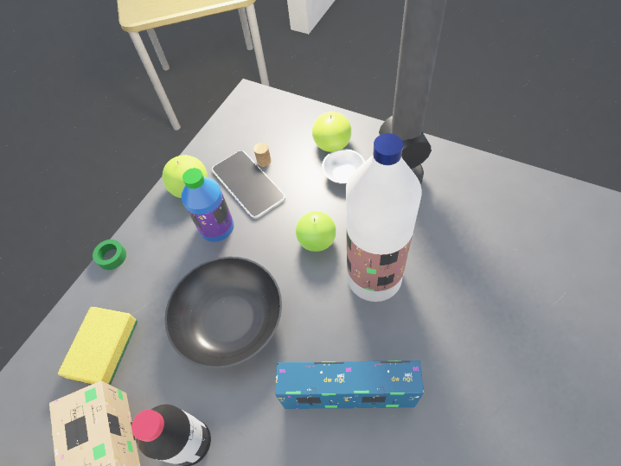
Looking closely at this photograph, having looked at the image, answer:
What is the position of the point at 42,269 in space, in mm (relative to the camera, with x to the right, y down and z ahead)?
(-880, 119, 1492)

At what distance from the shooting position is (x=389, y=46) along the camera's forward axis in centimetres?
194.8

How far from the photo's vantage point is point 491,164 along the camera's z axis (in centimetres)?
81.9

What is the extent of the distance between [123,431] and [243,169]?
0.47 m

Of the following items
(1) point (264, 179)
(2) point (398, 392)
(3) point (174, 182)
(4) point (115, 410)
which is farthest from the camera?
(1) point (264, 179)

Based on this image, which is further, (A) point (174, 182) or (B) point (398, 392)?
(A) point (174, 182)

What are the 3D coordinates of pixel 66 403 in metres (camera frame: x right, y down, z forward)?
(-0.310, 0.216, 0.578)

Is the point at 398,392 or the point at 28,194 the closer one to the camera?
the point at 398,392

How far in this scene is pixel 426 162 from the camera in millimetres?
833

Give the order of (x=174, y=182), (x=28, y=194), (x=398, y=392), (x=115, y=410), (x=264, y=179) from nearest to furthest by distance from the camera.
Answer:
(x=398, y=392) < (x=115, y=410) < (x=174, y=182) < (x=264, y=179) < (x=28, y=194)

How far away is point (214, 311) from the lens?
0.71 metres

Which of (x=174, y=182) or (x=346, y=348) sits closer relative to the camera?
(x=346, y=348)

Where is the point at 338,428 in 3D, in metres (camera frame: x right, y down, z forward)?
(0.038, 0.264, 0.610)

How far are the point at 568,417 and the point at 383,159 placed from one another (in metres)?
0.44

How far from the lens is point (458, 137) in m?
1.65

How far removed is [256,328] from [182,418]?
0.616 feet

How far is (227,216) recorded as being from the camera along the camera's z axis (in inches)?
29.65

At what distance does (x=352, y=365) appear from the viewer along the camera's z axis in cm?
55.8

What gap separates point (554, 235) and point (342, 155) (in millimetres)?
389

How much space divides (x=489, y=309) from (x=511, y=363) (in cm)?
8.2

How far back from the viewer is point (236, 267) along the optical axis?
716 mm

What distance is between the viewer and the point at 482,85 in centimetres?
178.3

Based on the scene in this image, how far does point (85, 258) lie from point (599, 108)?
1930mm
